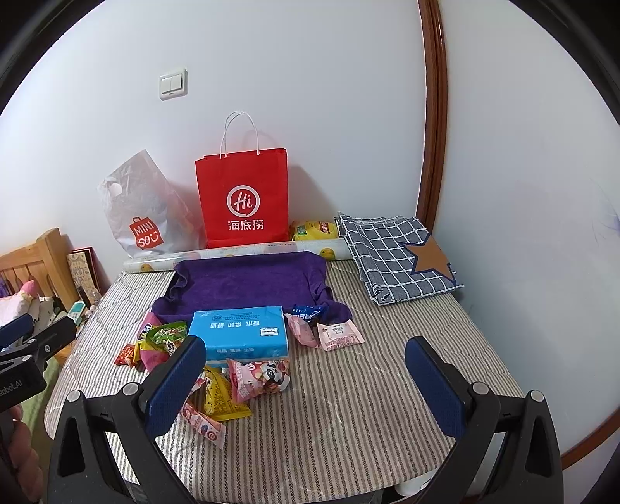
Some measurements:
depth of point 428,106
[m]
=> 0.560 meters
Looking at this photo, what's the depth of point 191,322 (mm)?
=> 389 millimeters
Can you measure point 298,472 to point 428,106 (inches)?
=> 37.0 inches
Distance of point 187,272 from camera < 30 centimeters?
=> no
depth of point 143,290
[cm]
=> 50.4 centimeters
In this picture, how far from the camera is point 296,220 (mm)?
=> 742 millimeters
